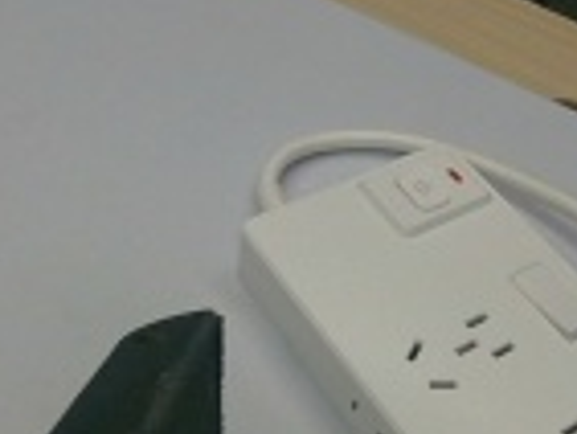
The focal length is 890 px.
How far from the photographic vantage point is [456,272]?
0.277 m

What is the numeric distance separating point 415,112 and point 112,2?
14.5 centimetres

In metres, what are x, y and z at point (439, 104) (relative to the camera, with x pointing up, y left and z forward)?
(0.046, -0.064, 0.373)

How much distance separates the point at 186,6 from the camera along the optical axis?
16.23 inches

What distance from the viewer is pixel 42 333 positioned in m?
0.286

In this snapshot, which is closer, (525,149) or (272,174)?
(272,174)

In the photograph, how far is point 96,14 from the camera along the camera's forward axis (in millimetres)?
406

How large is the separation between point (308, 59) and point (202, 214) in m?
0.100

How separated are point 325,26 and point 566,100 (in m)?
0.118

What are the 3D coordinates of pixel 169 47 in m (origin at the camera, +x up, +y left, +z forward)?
(0.070, 0.049, 0.392)

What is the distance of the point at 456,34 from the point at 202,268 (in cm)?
20.8

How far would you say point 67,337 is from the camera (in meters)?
0.286

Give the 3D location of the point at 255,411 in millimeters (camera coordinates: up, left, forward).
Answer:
(-60, 10, 270)

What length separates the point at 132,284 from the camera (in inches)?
11.91

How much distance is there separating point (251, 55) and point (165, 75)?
38 millimetres

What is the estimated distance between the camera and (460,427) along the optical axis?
9.42 inches

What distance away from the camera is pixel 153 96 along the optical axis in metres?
0.369

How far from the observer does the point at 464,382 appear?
249 mm

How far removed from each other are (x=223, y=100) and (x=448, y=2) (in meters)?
0.157
